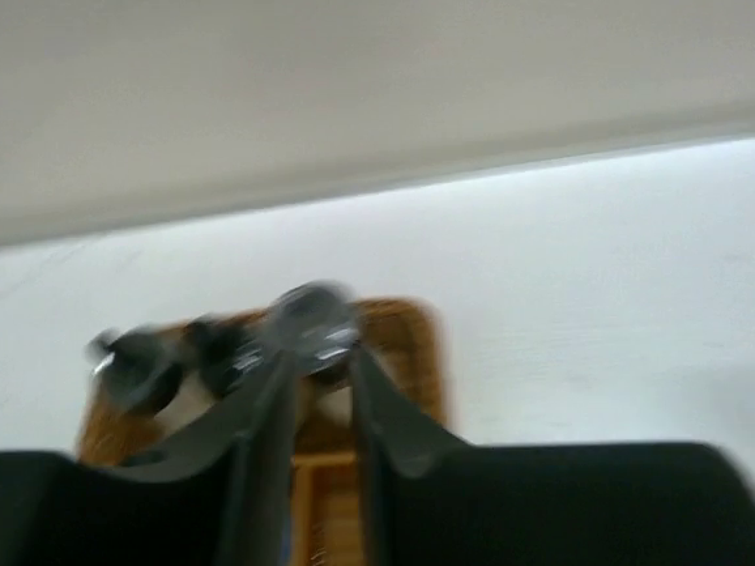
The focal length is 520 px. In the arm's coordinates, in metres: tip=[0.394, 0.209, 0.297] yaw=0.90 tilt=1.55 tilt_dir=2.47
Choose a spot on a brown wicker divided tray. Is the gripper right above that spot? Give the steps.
Brown wicker divided tray: pixel (327, 565)
Spot straight below the gripper: (436, 556)
Error right in the picture ≈ -0.077 m
Error up in the picture ≈ -0.003 m
Picture right, in the arm's axes = (cos(yaw), sin(yaw)) = (cos(0.90), sin(0.90)) = (0.622, 0.783)
Picture up, in the arm's axes = (-sin(yaw), cos(yaw)) = (-0.783, 0.622)
Move = error right × picture right + error up × picture up = -0.077 × (0.622, 0.783) + (-0.003) × (-0.783, 0.622) = (-0.046, -0.062) m
Goal = tip + move = (0.394, 0.209) + (-0.046, -0.062) = (0.348, 0.147) m
Length of the move = √((-0.046)² + (-0.062)²) = 0.077 m
Lined up (within 0.02 m)? 0.077 ≥ 0.02, so no
